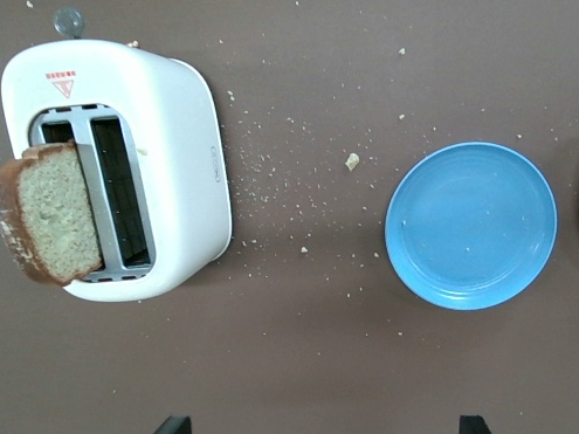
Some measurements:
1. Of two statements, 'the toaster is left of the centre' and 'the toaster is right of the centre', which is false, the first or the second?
the second
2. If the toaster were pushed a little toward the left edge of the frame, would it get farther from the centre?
yes
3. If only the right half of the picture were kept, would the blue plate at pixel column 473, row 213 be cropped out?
no
